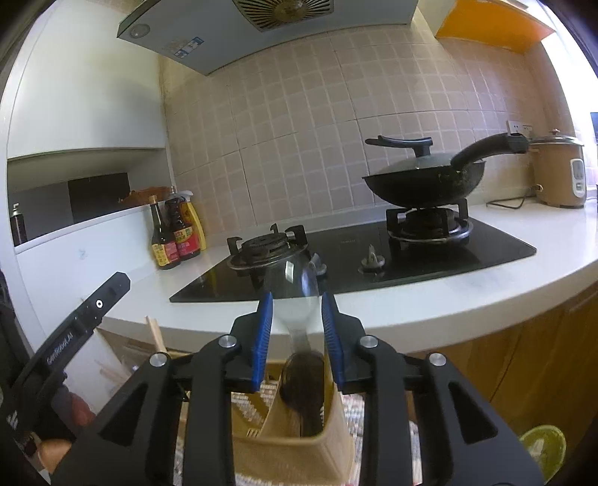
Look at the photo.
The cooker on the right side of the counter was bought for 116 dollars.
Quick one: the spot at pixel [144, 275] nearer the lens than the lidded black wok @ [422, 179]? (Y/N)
N.
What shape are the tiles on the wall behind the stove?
The wall tiles have a pattern of small squares.
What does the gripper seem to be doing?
Handling a utensil at the holder
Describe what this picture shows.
A two-jaw gripper is in a kitchen, in front of a utensil holder and a counter with a black gas stove, a wok, sauce bottles and a small cooker.
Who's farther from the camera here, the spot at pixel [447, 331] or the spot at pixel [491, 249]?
spot at pixel [491, 249]
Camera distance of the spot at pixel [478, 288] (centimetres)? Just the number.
22.7
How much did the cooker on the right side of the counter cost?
The cooker cost 116 dollars.
